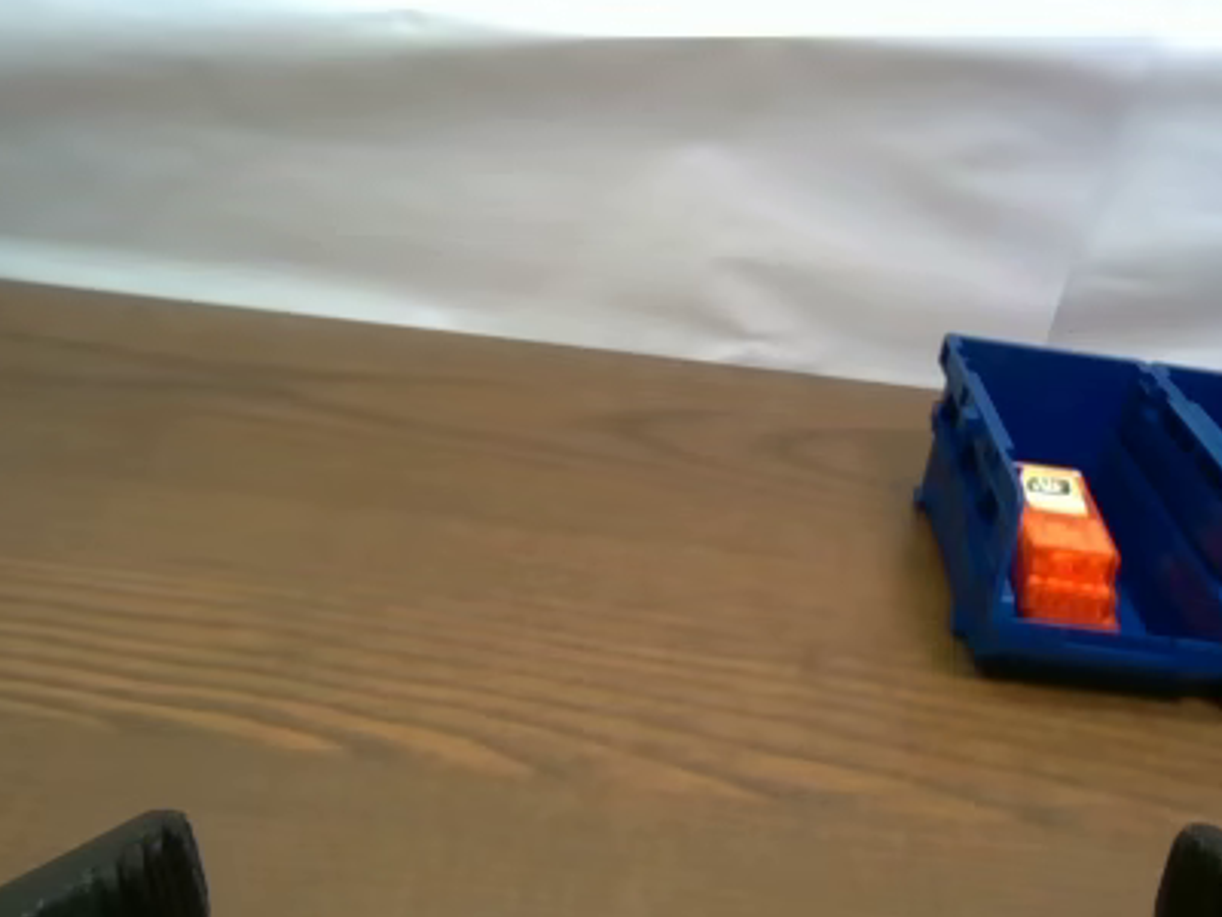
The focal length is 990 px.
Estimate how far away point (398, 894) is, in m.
0.28
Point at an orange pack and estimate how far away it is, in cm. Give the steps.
Position in the image: (1064, 548)
Opposite edges: (1018, 545), (1113, 545)
Size in pixels = 1113 − 1018 = 95 px
Real size ≈ 3.8 cm
Depth = focal length × real size / size in pixels = 990 × 3.8 / 95 = 39.6 cm
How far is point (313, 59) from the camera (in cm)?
54.3
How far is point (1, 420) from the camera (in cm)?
47.3
